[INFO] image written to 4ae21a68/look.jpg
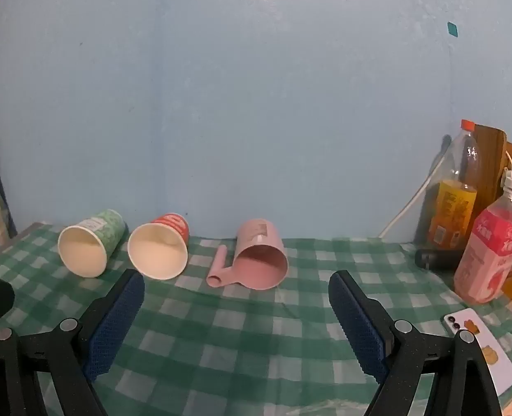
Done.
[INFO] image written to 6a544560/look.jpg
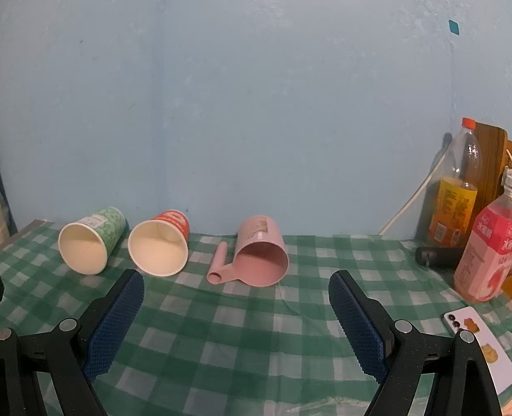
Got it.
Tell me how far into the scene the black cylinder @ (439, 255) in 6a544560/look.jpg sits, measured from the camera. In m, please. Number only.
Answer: 0.359
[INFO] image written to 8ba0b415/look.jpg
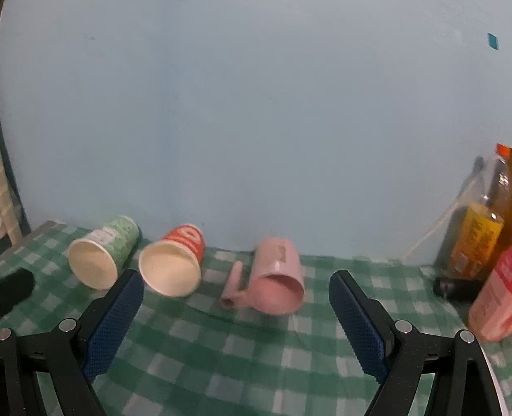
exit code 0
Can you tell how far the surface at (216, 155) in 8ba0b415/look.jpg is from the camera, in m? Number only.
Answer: 0.381
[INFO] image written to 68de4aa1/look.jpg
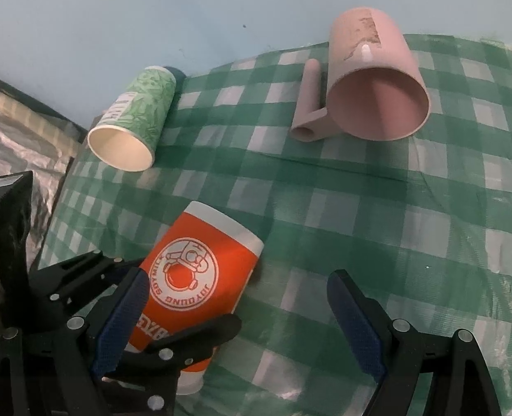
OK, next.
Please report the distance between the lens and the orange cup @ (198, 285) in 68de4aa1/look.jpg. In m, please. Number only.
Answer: 0.131
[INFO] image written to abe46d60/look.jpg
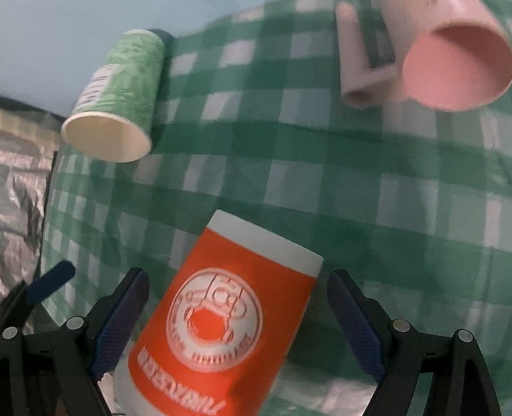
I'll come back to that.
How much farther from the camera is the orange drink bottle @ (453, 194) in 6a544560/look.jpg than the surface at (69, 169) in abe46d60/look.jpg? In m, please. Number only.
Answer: 0.051
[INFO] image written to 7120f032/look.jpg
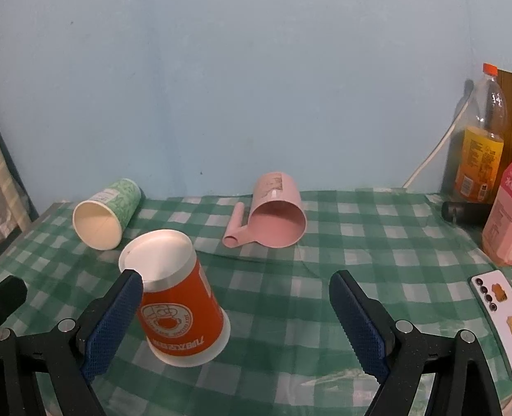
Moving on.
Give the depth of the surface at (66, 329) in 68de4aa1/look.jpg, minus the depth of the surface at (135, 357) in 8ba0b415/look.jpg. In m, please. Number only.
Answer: -0.170
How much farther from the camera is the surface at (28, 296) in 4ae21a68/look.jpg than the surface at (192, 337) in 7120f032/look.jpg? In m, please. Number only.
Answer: 0.059
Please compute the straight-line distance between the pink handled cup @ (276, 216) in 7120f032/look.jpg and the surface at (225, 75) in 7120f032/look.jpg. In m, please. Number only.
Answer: 0.225
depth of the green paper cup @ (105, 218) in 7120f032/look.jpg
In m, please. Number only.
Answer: 0.374
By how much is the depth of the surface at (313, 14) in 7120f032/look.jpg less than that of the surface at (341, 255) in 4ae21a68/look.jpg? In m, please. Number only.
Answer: 0.140
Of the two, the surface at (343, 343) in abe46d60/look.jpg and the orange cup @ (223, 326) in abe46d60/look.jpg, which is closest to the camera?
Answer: orange cup @ (223, 326) in abe46d60/look.jpg
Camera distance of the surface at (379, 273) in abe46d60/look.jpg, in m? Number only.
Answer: 0.122
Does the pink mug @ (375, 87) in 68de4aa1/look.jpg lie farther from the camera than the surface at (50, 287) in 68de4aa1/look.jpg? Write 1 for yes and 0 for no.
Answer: 1
